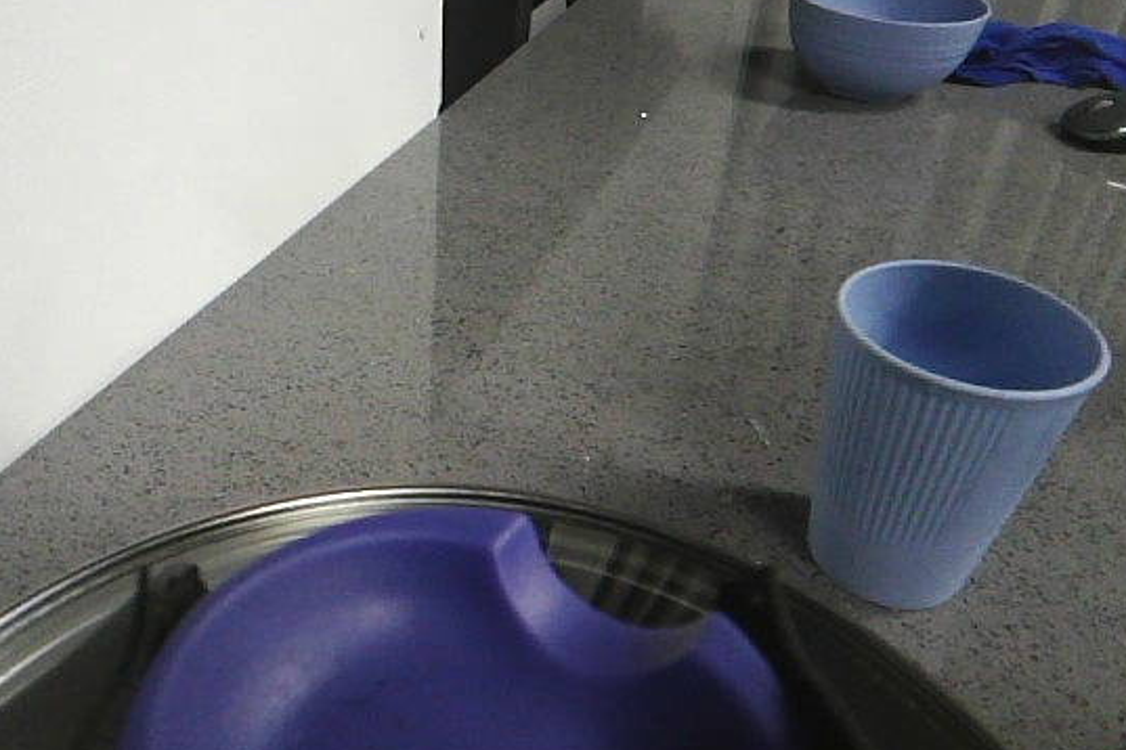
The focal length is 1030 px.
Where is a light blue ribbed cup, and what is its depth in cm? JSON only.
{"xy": [942, 405], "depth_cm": 32.0}
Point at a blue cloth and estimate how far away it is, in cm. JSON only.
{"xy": [1049, 53], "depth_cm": 88.0}
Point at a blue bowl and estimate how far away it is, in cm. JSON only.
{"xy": [877, 36], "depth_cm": 76.5}
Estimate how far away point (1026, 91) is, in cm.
86.0
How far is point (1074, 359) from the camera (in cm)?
34.2
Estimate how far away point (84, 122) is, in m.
0.406
